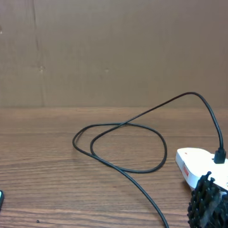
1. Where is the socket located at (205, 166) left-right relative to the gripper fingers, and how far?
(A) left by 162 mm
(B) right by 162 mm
B
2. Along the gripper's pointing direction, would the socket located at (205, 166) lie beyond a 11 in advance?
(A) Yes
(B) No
B
